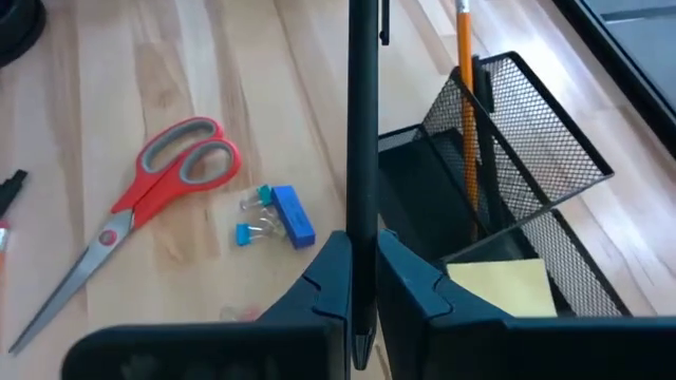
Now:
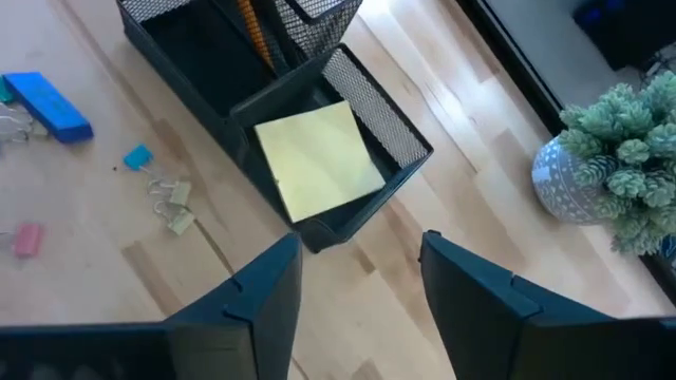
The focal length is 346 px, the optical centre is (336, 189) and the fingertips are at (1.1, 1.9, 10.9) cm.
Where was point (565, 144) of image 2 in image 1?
out of view
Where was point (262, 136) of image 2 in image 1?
[451, 273]
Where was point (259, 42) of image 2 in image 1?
[472, 195]
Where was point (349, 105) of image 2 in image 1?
[544, 263]
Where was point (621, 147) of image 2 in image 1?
out of view
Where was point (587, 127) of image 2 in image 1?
out of view
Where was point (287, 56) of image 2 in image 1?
[491, 208]
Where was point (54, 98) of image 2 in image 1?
[298, 210]
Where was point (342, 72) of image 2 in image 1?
[546, 232]
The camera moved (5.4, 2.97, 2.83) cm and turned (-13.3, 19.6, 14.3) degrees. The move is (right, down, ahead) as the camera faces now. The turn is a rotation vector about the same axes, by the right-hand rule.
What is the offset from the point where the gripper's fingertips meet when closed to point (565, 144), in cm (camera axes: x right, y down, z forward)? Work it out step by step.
Same point in image 1: out of view, so can't triangulate
Depth ≈ 28.4 cm
Right of the camera ≈ 19.1 cm
Down from the camera ≈ -3.8 cm
Offset = (right, down, depth) - fingertips = (19.1, -3.8, 28.4) - (1.1, 1.9, 10.9) = (18.0, -5.7, 17.5) cm
Between the fingers? no
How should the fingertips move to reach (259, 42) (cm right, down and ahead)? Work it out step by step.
Same point in image 1: (472, 195)
Lens distortion: small
With the camera's turn undone = (472, 195) rotated by (13.3, -19.6, -14.3) degrees = (338, 98)
Parallax in x = 338 - 259 = 79 px
Pixels from centre = 338 - 336 = 2 px
Depth = (focal length * move right - pixels from centre * move ahead) / parallax = (346 * 5.4 - 2 * 2.83) / 79 = (1868.4 - 5.66) / 79 = 1862.74 / 79 = 23.6 cm
Right of the camera = (x - centre x) * depth / focal length = (259 - 336) * 23.6 / 346 = -5.3 cm
Down from the camera = (y - centre y) * depth / focal length = (42 - 189) * 23.6 / 346 = -10.0 cm
Offset = (right, down, depth) - fingertips = (-5.3, -10.0, 23.6) - (1.1, 1.9, 10.9) = (-6.4, -11.9, 12.7) cm
Between the fingers? no
